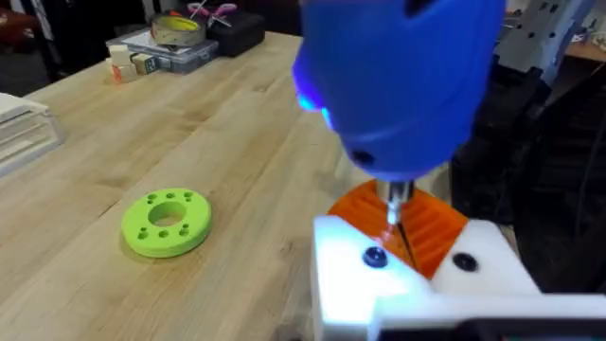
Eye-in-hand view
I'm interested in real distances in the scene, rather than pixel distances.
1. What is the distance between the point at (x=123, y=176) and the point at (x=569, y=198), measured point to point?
189.7 centimetres
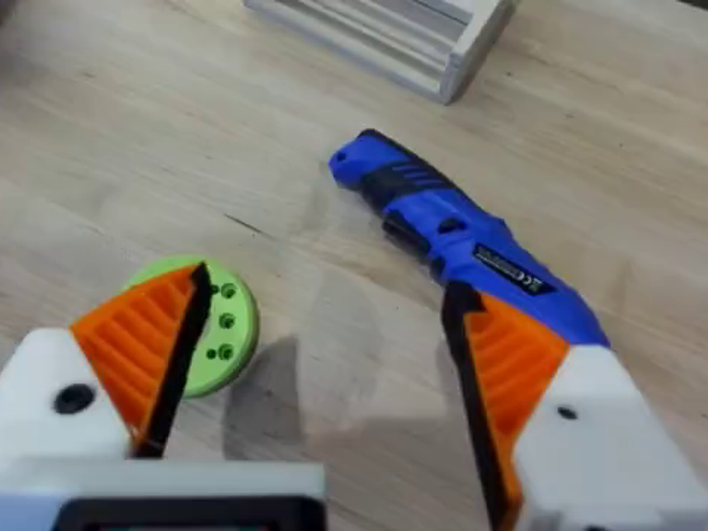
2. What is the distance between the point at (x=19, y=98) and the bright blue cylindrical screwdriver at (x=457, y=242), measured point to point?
33.8 centimetres
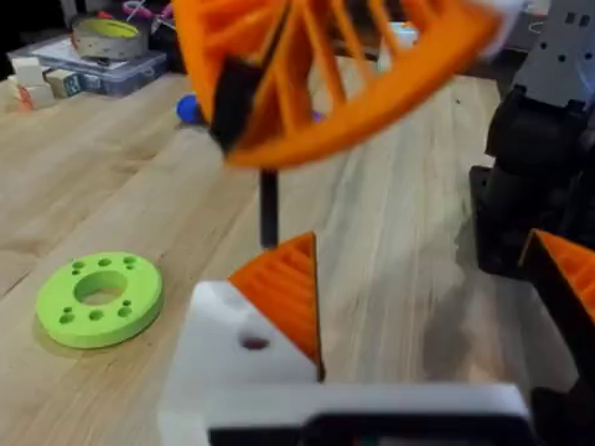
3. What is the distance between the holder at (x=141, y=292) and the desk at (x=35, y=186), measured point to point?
22.6 centimetres
